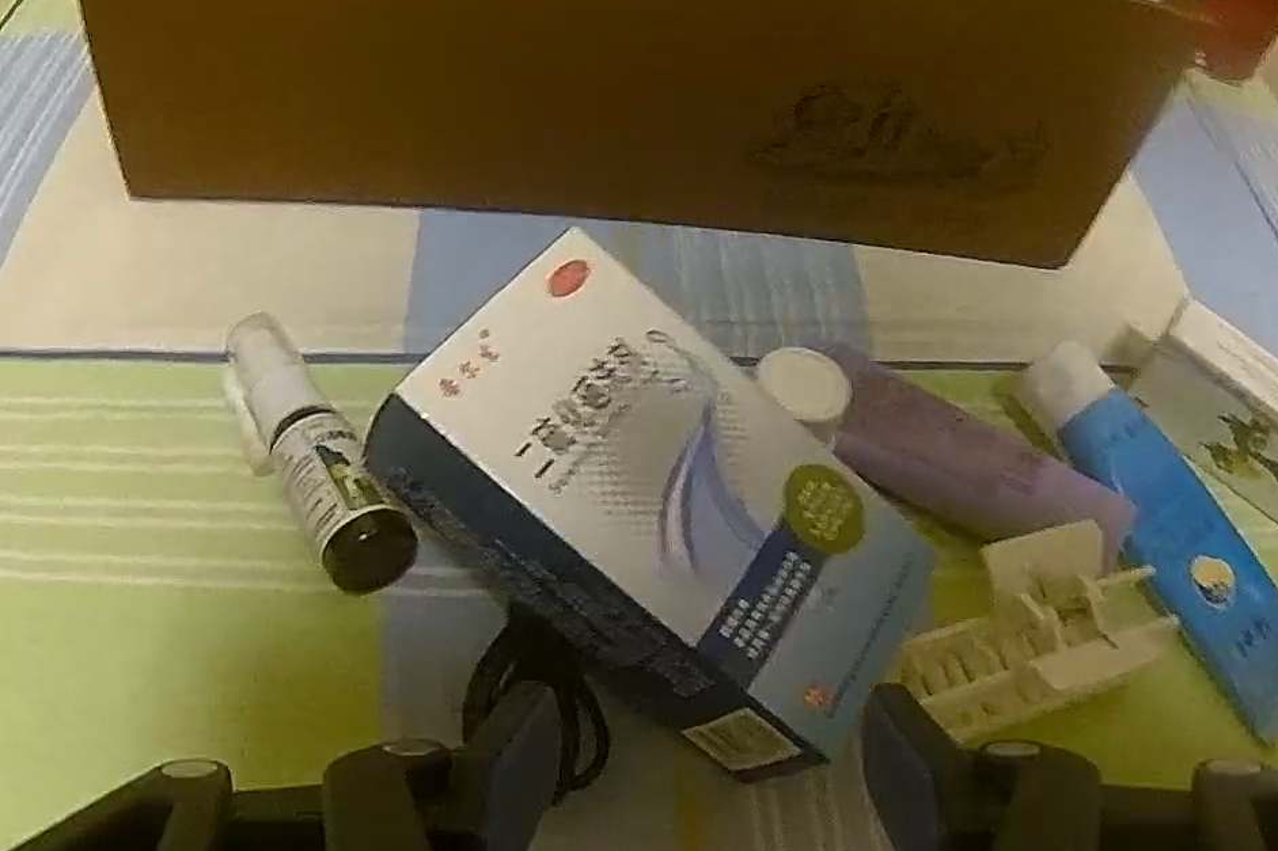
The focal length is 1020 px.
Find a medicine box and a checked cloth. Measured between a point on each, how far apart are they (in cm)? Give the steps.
Medicine box: pixel (652, 501), depth ≈ 21.0 cm
Checked cloth: pixel (61, 549), depth ≈ 23.1 cm
Gap in the image plane ≈ 16.2 cm
Depth gap = 23.1 - 21.0 = 2.1 cm
Distance = sqrt(gap in the image plane^2 + depth gap^2) = sqrt(16.2^2 + 2.1^2) = 16.3 cm
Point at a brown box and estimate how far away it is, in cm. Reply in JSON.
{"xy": [605, 46], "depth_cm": 26.9}
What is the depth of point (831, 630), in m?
0.22
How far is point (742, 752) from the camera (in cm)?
22.1
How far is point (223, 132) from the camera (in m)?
0.28
